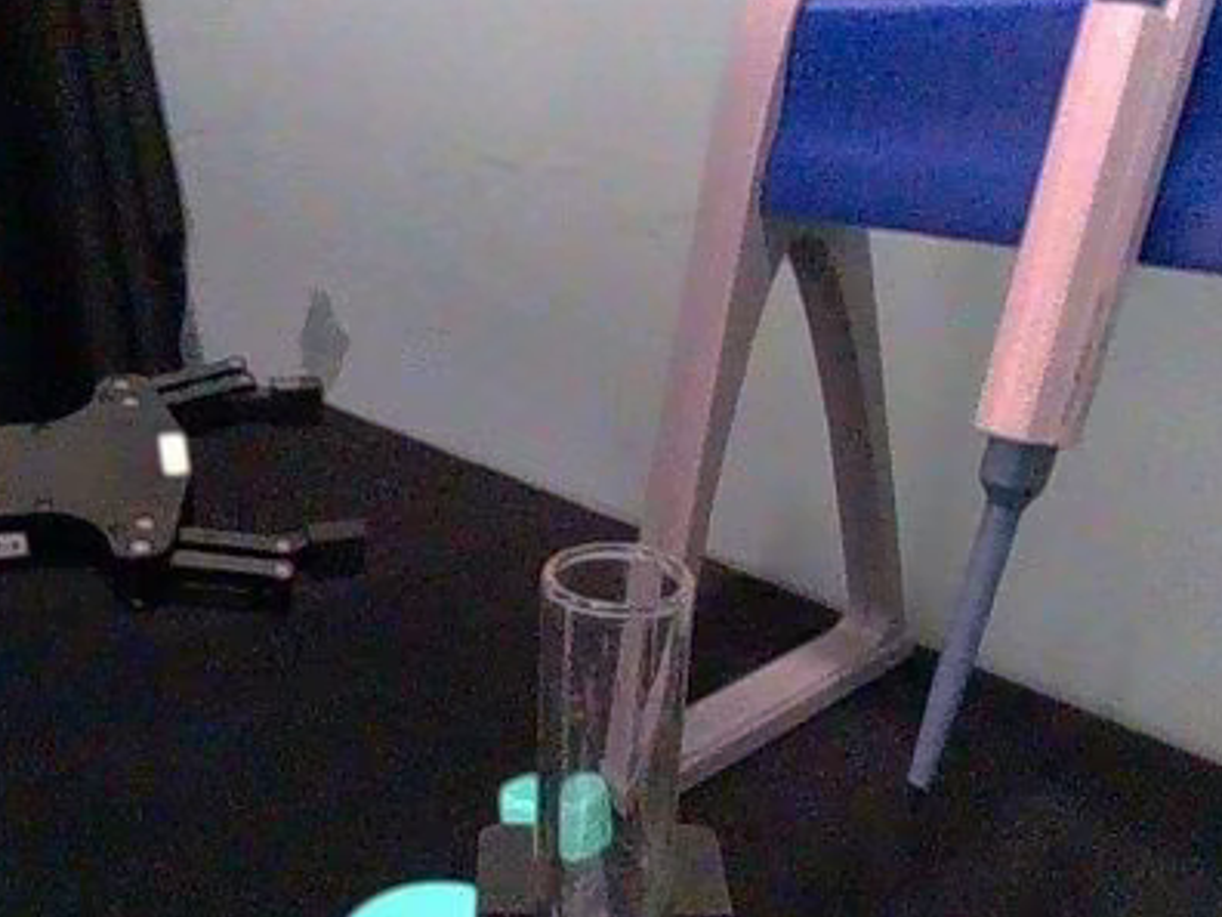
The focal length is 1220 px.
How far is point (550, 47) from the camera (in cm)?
61.7
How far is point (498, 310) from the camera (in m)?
0.713
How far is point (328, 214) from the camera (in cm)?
82.3
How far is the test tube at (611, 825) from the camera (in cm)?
13.8
